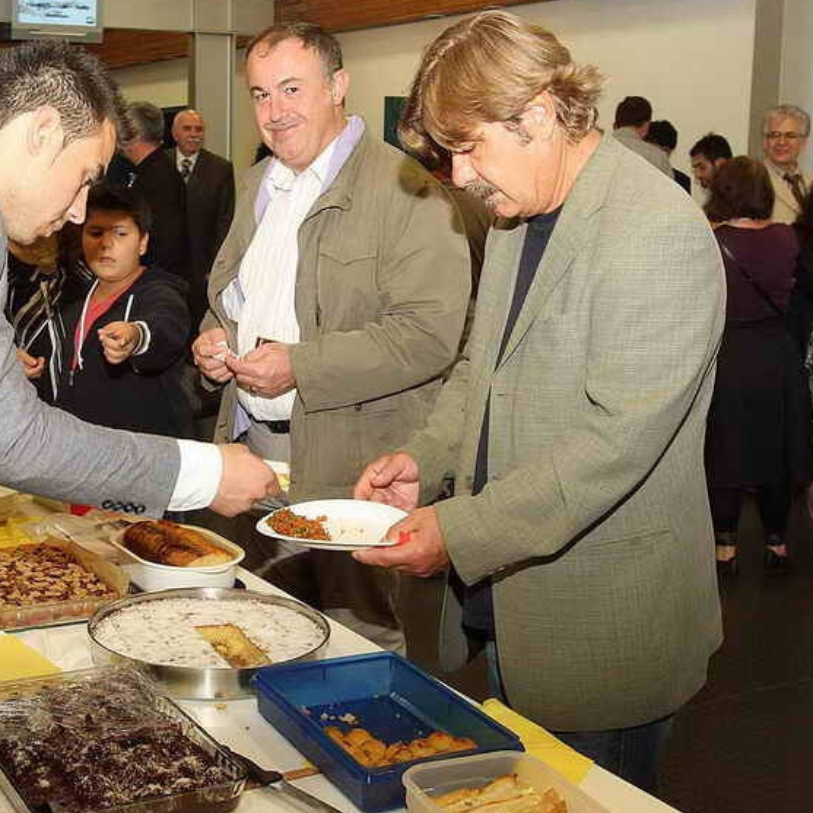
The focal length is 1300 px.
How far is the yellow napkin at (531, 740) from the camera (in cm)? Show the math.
Edge pixels: (482, 704), (587, 775)
True span ≈ 16.3 cm
Span in pixels = √((587 - 482)² + (775 - 704)²) = 127 px
Depth = focal length × true span / span in pixels = 1300 × 16.3 / 127 = 166.9 cm
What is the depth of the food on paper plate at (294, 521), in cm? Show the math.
Edge pixels: (266, 517), (331, 535)
True span ≈ 10.3 cm
Span in pixels = √((331 - 266)² + (535 - 517)²) = 67 px
Depth = focal length × true span / span in pixels = 1300 × 10.3 / 67 = 199.9 cm
